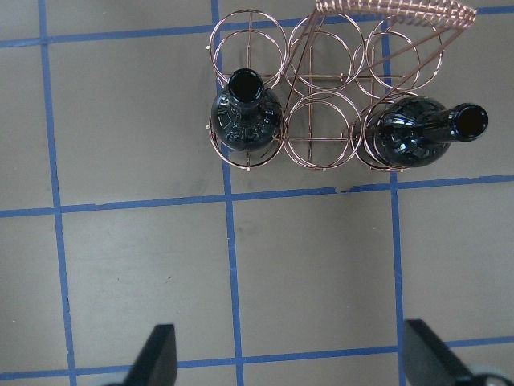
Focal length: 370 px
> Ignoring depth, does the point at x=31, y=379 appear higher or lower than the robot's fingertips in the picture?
Lower
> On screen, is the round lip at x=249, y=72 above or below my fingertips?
Above
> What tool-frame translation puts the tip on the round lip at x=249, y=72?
1.9cm to the left, 13.6cm up, 12.6cm forward
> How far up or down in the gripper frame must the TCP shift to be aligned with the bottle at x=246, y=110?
11.2cm up
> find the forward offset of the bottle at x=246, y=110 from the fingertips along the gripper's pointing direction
15.0cm
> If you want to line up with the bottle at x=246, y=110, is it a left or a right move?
Left
